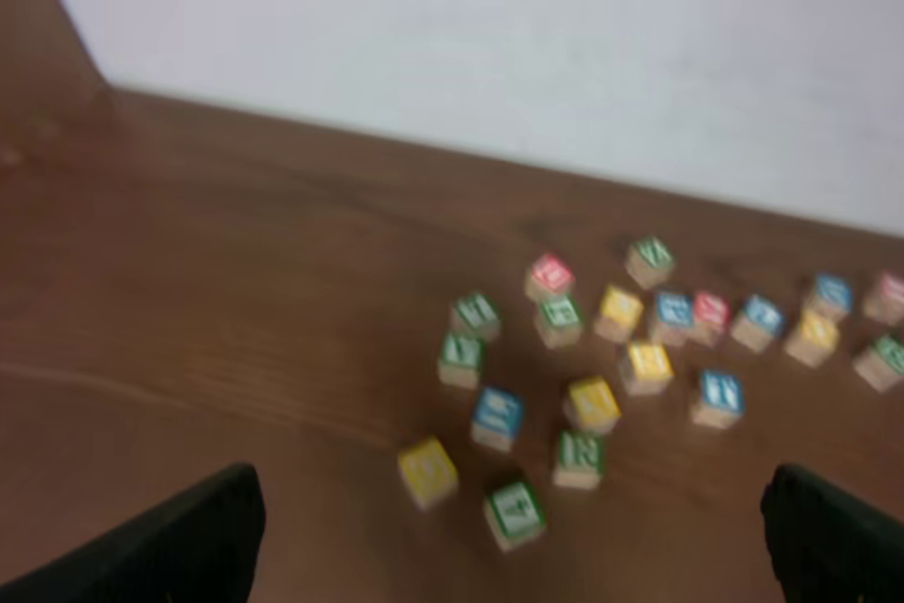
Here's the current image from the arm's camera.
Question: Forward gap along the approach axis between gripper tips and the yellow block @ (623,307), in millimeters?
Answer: 352

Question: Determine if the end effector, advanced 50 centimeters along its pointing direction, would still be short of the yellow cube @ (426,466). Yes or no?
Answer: no

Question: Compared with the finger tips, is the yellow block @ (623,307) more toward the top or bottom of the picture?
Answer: top

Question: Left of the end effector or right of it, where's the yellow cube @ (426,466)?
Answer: left

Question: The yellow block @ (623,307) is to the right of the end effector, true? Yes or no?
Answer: yes

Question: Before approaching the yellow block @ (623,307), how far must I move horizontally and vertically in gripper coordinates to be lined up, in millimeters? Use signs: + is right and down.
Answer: [99, 140]

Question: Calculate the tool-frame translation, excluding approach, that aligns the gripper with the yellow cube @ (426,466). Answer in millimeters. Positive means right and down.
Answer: [-57, 193]

